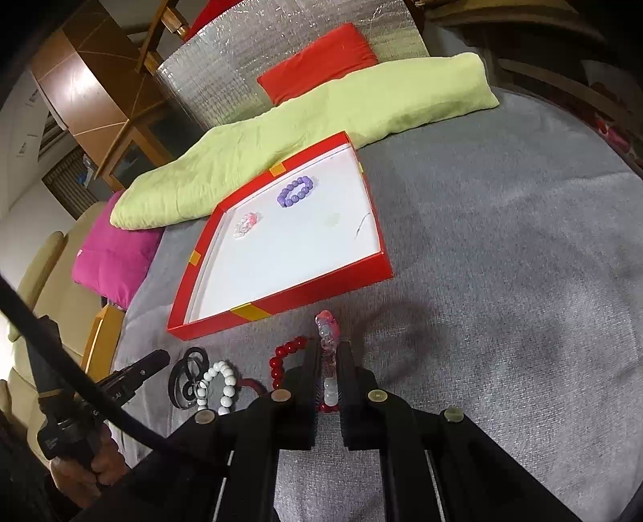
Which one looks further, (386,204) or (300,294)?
(386,204)

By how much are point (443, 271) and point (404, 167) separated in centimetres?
15.9

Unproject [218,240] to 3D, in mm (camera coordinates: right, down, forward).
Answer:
(-175, -69, 374)

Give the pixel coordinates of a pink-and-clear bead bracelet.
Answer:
[328,329]

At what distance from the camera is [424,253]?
0.599 feet

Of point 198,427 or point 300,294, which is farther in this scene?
point 300,294

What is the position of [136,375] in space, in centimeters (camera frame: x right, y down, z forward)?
(-17.6, 8.6, 16.7)

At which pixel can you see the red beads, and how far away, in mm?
[285, 350], 186 mm

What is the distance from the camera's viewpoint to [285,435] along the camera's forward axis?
67mm

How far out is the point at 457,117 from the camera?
11.25 inches

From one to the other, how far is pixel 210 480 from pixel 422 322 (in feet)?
0.48

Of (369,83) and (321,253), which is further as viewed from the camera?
(369,83)

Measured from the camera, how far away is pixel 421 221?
0.20 meters

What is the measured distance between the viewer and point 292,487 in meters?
0.12

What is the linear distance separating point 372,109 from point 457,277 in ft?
0.99

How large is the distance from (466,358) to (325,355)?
0.08m

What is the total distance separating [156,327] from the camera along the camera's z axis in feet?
1.11

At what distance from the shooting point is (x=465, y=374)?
121 mm

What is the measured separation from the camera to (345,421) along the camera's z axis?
7.2cm
